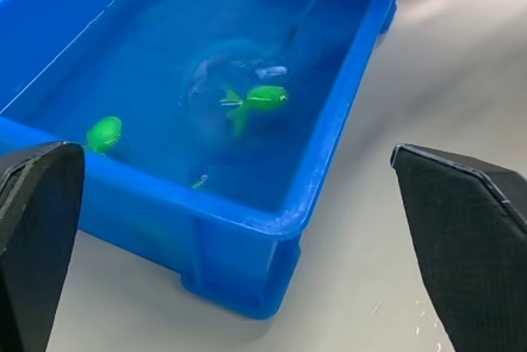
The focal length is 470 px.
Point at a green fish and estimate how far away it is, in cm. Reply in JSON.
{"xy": [103, 136], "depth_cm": 24.4}
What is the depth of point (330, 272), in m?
0.209
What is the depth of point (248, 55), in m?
0.293
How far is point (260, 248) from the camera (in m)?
0.164
